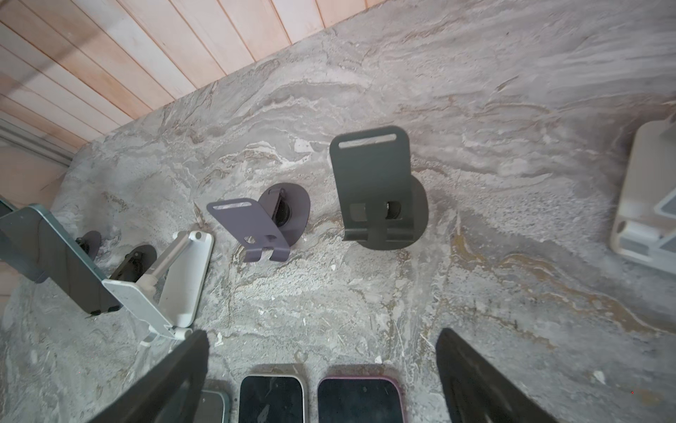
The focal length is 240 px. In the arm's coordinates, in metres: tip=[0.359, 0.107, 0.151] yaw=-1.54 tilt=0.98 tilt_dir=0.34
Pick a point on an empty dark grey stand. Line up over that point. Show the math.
Empty dark grey stand: pixel (377, 190)
Going straight down, the gripper lands at: (381, 333)
Error right in the picture ≈ 0.020 m
Error up in the picture ≈ 0.094 m
Picture right, in the arm's axes = (cos(yaw), sin(yaw)) = (cos(-1.54), sin(-1.54)) = (0.031, -1.000)
Picture up, in the arm's axes = (-sin(yaw), cos(yaw)) = (1.000, 0.031)
Move = error right × picture right + error up × picture up = 0.020 × (0.031, -1.000) + 0.094 × (1.000, 0.031) = (0.095, -0.017) m
New position = tip + move = (0.359, 0.107) + (0.095, -0.017) = (0.454, 0.090) m
Distance to move = √(0.095² + (-0.017)²) = 0.097 m
Lined up already (within 0.02 m)? 0.097 ≥ 0.02, so no
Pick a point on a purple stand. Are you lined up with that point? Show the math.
Purple stand: pixel (256, 226)
Going straight down, the gripper lands at: (381, 333)
Error right in the picture ≈ -0.103 m
Error up in the picture ≈ 0.089 m
Picture right, in the arm's axes = (cos(yaw), sin(yaw)) = (cos(-1.54), sin(-1.54)) = (0.031, -1.000)
Picture up, in the arm's axes = (-sin(yaw), cos(yaw)) = (1.000, 0.031)
Move = error right × picture right + error up × picture up = -0.103 × (0.031, -1.000) + 0.089 × (1.000, 0.031) = (0.086, 0.106) m
New position = tip + move = (0.359, 0.107) + (0.086, 0.106) = (0.445, 0.213) m
Distance to move = √(0.086² + 0.106²) = 0.136 m
Lined up (within 0.02 m)? 0.136 ≥ 0.02, so no
